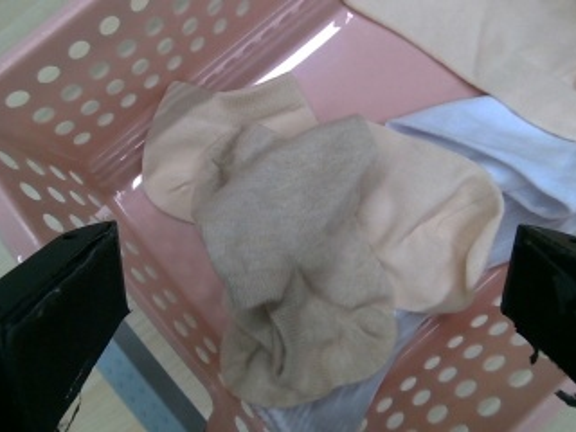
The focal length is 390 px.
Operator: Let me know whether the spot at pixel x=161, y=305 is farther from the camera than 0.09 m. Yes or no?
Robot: yes
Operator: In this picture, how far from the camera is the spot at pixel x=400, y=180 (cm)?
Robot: 18.9 cm
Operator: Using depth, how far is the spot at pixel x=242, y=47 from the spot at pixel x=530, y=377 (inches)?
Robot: 7.9 in
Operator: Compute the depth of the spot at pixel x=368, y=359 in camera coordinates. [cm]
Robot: 17.3 cm
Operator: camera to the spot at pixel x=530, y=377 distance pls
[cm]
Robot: 13.7 cm
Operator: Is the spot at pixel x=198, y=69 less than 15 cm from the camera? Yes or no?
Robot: no
